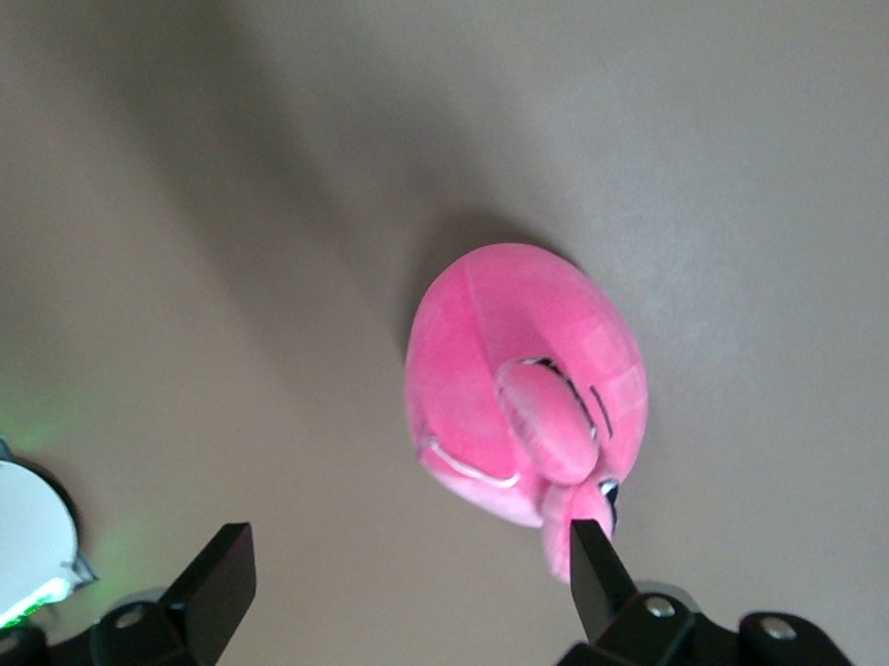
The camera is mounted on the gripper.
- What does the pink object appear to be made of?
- It appears to be made of soft, plush fabric.
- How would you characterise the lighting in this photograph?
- The lighting is rather dim and uneven, with broad, soft shadows in the upper left.
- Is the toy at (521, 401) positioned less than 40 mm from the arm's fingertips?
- Nope.
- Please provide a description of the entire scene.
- A pink stuffed toy with stitched facial details rests on a plain greyish-beige surface, and shadows extend from it toward the upper left. Two black gripper fingers with metal screws enter from the bottom edge, the right one overlapping the lower part of the toy. At the left edge, a pale, rounded object is partly visible with a bright green glow along its lower side.
